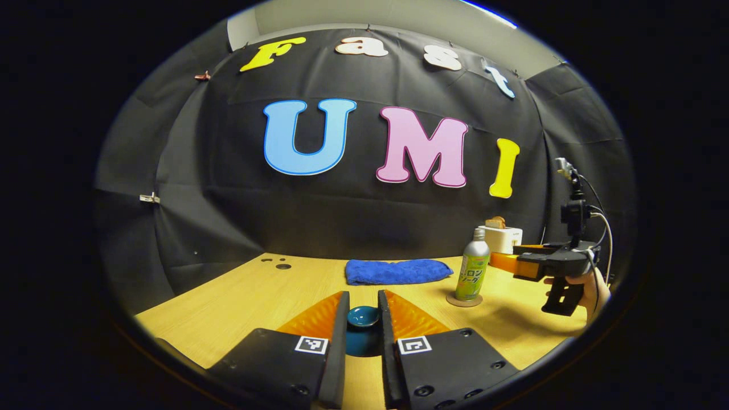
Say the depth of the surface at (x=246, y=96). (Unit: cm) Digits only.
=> 49.6
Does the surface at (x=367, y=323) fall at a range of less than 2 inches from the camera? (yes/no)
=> No.
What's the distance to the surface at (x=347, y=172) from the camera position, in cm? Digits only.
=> 60.8
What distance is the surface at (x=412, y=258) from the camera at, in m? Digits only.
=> 0.704
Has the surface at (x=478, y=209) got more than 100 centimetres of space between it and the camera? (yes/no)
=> No.
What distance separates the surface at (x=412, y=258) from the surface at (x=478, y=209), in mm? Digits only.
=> 375
